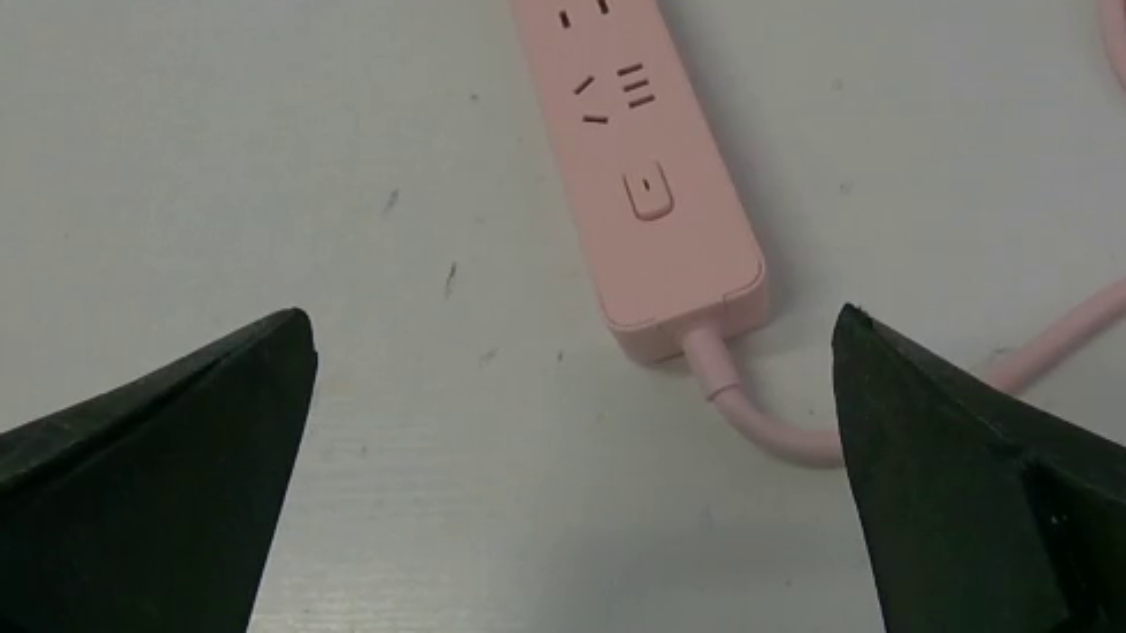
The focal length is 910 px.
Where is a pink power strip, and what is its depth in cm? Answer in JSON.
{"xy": [668, 245], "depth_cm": 23.5}
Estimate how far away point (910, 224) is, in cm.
26.2
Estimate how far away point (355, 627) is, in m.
0.22
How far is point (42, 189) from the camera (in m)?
0.31
